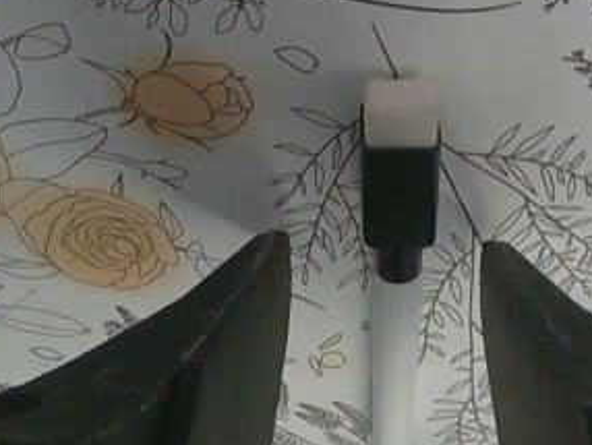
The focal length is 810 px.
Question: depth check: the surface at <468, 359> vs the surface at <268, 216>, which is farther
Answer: surface at <468, 359>

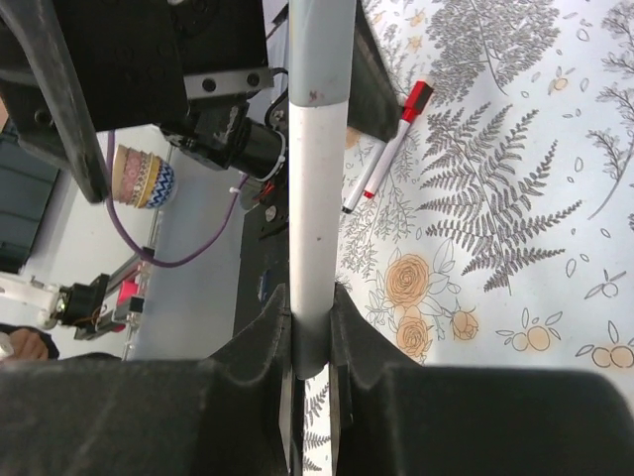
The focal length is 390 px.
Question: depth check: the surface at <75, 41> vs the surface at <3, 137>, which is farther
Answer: surface at <3, 137>

